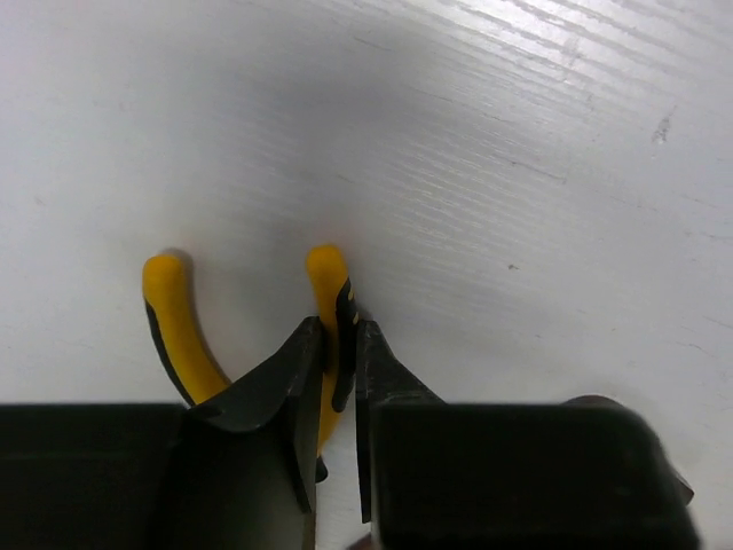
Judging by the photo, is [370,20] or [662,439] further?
[662,439]

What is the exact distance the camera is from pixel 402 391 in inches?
3.39

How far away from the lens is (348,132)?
12.1 centimetres

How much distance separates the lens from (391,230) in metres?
0.133

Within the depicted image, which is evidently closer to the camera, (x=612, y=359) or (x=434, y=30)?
(x=434, y=30)

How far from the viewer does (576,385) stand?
0.510 feet

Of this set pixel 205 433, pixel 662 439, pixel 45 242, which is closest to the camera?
pixel 205 433

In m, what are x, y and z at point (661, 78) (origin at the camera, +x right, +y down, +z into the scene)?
(0.075, -0.050, 0.110)

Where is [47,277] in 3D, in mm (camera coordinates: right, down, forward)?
(-104, -1, 150)

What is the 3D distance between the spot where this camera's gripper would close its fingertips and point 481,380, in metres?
0.053

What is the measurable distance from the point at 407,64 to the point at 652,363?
0.125m

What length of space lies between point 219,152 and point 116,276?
5.8 centimetres

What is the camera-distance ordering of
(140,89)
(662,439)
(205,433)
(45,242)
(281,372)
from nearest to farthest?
(205,433) < (281,372) < (140,89) < (45,242) < (662,439)

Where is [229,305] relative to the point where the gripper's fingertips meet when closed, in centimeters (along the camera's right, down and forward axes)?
(-3.7, -0.8, 0.0)

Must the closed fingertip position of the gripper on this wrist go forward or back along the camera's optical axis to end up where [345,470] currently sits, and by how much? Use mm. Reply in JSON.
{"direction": "forward", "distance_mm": 34}

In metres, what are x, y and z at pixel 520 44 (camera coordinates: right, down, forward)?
(0.040, -0.057, 0.108)

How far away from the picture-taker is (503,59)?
0.110 meters

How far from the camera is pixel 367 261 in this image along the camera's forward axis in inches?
5.46

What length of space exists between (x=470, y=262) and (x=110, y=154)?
110 mm

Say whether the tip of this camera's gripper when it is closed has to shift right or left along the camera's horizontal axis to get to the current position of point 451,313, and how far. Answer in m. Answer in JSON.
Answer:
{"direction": "right", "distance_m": 0.036}

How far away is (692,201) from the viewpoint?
0.123m

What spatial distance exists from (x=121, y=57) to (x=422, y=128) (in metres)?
0.081

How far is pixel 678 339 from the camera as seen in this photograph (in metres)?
0.145

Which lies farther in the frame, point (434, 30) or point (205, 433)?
point (434, 30)

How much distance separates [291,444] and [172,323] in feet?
0.273

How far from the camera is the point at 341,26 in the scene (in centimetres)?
11.0

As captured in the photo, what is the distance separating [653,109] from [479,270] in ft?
0.200
